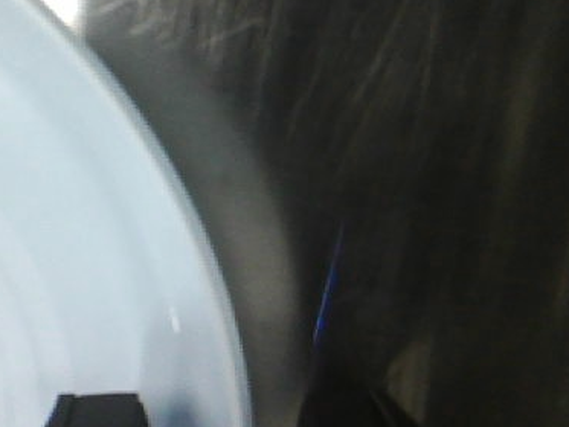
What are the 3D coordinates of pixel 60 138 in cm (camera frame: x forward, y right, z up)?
(13.3, -4.0, 1.4)

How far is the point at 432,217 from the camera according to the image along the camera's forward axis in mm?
133

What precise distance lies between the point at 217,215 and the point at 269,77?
2.7cm

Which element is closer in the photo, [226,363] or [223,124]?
[226,363]

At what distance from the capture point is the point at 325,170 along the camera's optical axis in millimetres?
136

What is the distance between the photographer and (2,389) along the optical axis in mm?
141

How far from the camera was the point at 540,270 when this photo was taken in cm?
13.0

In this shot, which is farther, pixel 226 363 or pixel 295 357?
pixel 295 357

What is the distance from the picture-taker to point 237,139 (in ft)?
0.453

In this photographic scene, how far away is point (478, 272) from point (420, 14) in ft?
0.146

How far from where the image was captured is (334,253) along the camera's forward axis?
137 millimetres

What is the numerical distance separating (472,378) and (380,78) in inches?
2.14

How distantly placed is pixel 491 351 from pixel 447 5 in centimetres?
5.9

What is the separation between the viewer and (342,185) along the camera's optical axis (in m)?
0.135

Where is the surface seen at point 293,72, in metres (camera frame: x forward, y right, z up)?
(0.135, 0.002, 0.025)

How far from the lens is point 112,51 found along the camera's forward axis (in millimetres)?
141

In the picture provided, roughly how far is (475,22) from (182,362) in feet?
0.240

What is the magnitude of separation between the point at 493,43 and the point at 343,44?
0.024 metres

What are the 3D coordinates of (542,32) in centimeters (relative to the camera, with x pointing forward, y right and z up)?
(12.7, 4.1, 2.9)

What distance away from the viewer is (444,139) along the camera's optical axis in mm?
132
